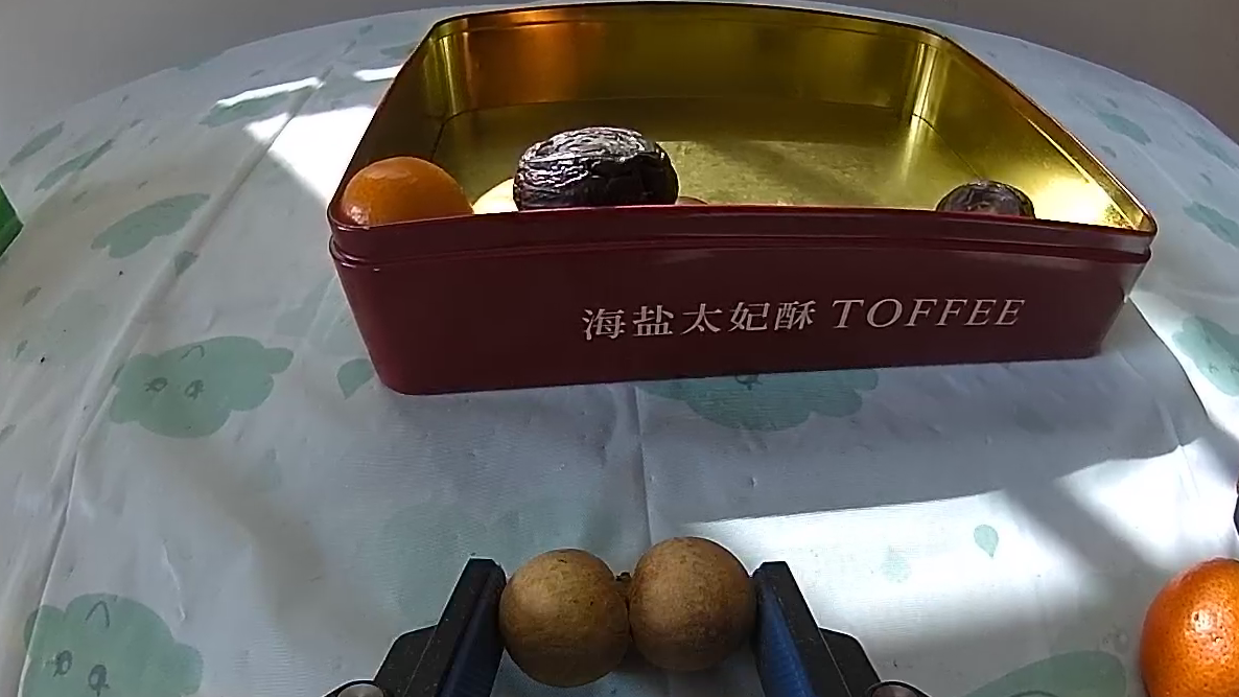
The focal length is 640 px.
Depth reading at the dark wrinkled fruit @ (601, 165)? No need to be exact. 130 millimetres
width of the tan fruit @ (560, 604)? No need to be exact. 22 millimetres
Depth estimate for the tan fruit @ (560, 604), please. No need to be exact. 104 millimetres
